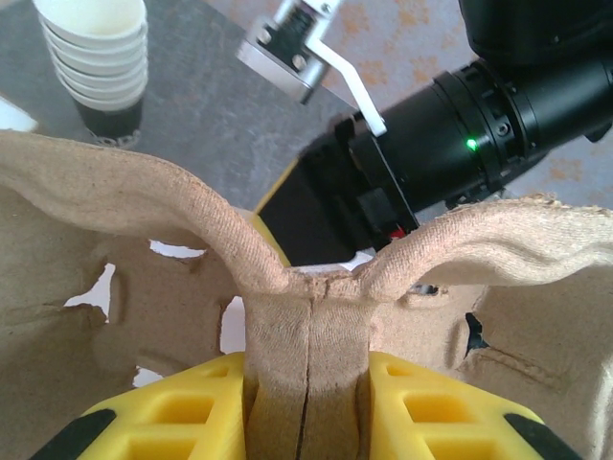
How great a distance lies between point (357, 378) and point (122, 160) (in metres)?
0.063

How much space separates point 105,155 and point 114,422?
48mm

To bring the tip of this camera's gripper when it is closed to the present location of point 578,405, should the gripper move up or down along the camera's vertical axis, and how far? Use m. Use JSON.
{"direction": "down", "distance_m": 0.020}

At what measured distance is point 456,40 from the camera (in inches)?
21.70

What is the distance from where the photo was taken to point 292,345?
2.86 inches

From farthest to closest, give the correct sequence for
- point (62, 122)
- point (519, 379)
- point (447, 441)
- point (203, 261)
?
point (62, 122) > point (519, 379) > point (203, 261) > point (447, 441)

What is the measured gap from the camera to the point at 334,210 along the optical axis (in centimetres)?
19.2

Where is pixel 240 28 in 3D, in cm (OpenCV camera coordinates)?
(-10.6, -35.3, 65.2)

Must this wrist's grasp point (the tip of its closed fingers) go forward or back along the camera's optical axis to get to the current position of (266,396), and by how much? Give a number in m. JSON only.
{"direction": "back", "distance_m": 0.020}

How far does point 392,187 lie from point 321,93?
0.539 m

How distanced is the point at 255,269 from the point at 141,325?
7.1cm

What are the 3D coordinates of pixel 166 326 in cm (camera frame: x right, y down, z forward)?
(-4.3, 3.0, 11.8)

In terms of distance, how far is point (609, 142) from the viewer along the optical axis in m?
0.554

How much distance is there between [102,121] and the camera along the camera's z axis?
428 millimetres

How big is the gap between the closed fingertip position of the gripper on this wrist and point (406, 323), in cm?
4.1

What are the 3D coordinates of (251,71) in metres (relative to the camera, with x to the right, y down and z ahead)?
(-0.083, -0.263, 0.620)

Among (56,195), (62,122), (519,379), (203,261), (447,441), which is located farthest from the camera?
(62,122)

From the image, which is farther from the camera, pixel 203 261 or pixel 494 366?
pixel 494 366

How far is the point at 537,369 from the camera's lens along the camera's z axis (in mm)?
125

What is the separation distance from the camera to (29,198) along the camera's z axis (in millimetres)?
85

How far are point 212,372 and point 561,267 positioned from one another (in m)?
0.080

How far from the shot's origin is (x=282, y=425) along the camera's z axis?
0.073 meters

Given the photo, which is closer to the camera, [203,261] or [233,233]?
[233,233]

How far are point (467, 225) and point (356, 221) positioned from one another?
0.398 feet

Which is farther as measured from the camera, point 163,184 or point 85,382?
point 85,382

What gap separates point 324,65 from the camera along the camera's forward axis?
0.170 m

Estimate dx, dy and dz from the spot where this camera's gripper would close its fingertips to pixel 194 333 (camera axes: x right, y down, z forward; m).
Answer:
(-0.034, -0.003, 0.021)
